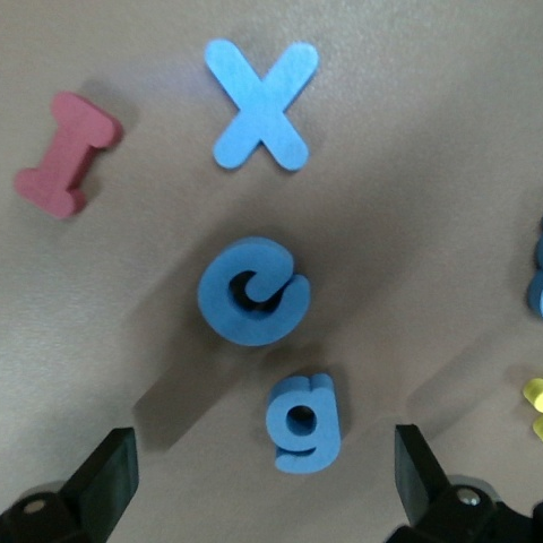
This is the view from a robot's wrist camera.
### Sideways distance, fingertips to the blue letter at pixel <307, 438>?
Right: 15 millimeters.

